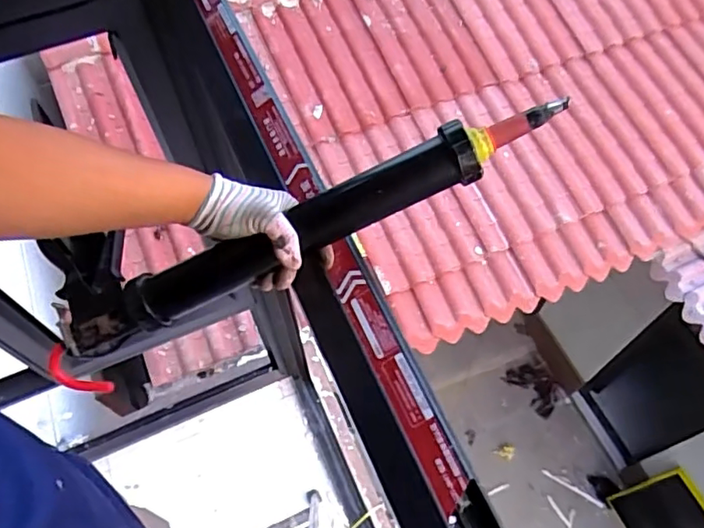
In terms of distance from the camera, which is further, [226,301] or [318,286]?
[226,301]

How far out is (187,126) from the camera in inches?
45.10

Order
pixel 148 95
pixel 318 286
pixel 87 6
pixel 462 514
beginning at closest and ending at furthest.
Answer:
pixel 462 514 < pixel 318 286 < pixel 87 6 < pixel 148 95

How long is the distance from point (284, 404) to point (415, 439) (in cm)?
216.4

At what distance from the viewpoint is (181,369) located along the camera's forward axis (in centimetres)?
277.5

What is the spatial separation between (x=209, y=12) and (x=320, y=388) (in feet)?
6.765

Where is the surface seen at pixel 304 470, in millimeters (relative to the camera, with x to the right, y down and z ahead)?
(-205, 901, 2481)

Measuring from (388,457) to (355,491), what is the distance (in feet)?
6.704

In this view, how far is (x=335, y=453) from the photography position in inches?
99.15

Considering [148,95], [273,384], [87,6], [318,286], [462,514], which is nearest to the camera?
[462,514]

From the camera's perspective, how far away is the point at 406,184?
0.562 metres

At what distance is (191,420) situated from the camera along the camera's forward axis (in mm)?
2564

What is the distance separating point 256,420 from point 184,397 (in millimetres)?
353

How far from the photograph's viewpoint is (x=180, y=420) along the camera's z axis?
254.1 cm

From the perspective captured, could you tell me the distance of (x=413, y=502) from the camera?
51.3 centimetres

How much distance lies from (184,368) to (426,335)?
1220 mm

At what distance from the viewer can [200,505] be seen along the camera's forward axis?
2412mm

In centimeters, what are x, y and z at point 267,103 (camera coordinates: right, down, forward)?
(-11.0, -21.0, 74.2)

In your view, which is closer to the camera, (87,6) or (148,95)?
(87,6)

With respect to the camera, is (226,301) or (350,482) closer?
(226,301)

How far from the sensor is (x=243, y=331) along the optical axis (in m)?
2.838

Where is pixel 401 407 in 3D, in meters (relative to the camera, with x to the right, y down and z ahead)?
(0.047, 0.138, 0.546)

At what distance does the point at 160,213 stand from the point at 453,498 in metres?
0.366
